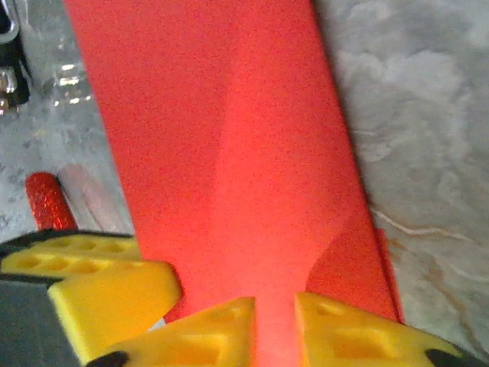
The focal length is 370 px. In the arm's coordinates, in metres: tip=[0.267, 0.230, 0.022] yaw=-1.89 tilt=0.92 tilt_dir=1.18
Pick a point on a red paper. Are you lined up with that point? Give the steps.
Red paper: at (200, 41)
Going straight down, the gripper lands at: (290, 304)
Offset right in the image ≈ -0.028 m
Offset up in the image ≈ 0.065 m
Image right, in the arm's axes = (cos(yaw), sin(yaw)) = (cos(-1.89), sin(-1.89)) = (-0.314, -0.949)
Image up, in the arm's axes = (-sin(yaw), cos(yaw)) = (0.949, -0.314)
Move = offset right · image right + offset up · image up = -0.028 · (-0.314, -0.949) + 0.065 · (0.949, -0.314) = (0.070, 0.006) m
Target = tip + move = (0.267, 0.230) + (0.070, 0.006) = (0.337, 0.236) m
Length of the move = √(0.070² + 0.006²) = 0.070 m
Lined up (within 0.02 m)? 0.070 ≥ 0.02, so no
